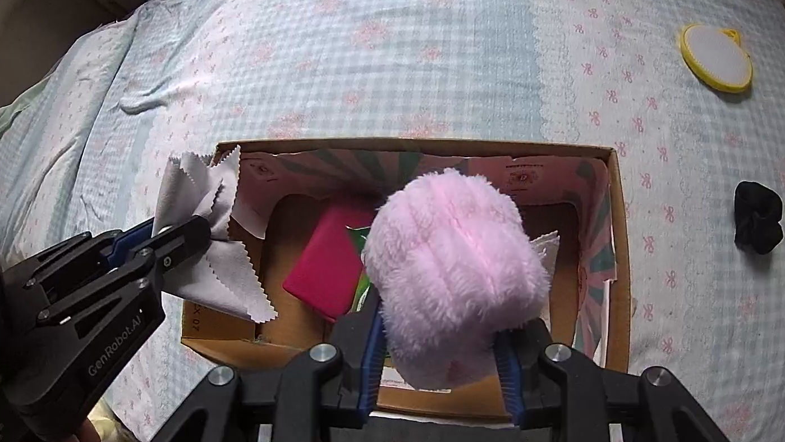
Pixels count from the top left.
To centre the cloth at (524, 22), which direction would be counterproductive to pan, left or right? left
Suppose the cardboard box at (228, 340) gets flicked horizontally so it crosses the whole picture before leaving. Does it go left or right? right
